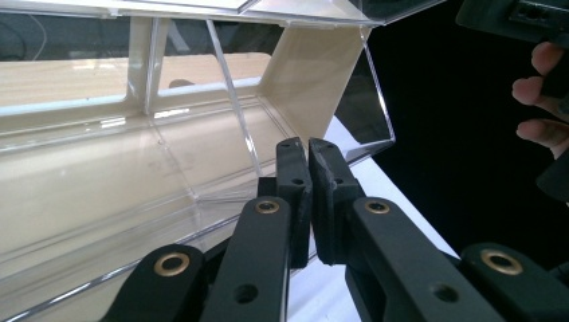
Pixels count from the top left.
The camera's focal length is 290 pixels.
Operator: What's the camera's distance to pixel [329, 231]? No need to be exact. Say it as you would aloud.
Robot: Eight centimetres.
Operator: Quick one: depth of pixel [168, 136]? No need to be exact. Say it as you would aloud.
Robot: Twenty-three centimetres.
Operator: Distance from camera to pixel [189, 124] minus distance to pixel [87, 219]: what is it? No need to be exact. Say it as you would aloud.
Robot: Seven centimetres.
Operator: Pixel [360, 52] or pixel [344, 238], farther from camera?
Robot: Pixel [360, 52].
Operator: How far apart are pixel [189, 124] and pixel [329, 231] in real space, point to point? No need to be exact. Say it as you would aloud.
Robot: Nineteen centimetres.
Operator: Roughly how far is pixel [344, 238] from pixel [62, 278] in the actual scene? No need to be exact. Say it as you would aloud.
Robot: Seventeen centimetres.
